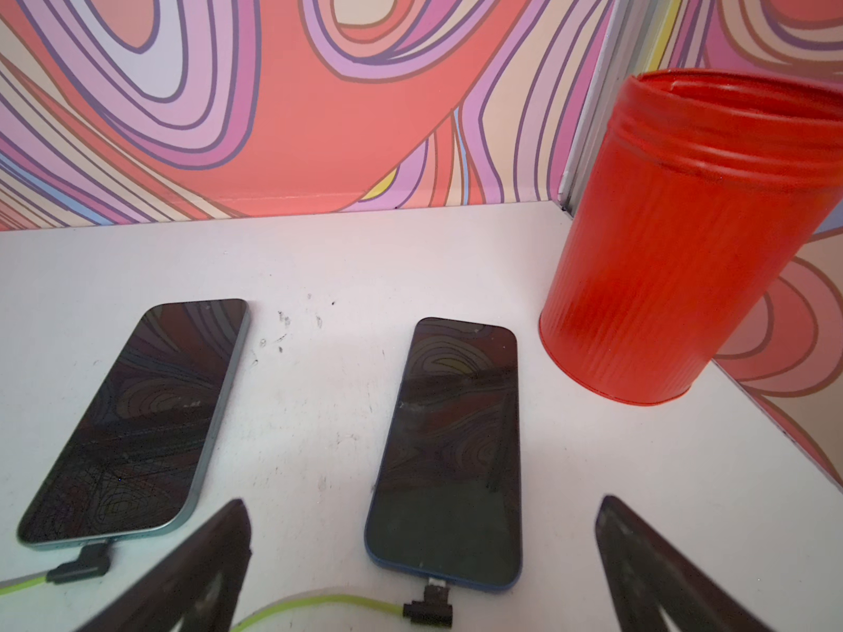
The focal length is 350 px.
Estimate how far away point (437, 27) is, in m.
0.339
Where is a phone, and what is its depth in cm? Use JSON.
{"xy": [451, 438], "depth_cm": 19.4}
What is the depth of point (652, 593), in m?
0.078
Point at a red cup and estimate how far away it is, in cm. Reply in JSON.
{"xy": [704, 246], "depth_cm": 16.1}
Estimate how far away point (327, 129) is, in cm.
37.4
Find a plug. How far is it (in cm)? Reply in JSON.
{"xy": [429, 604], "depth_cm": 14.5}
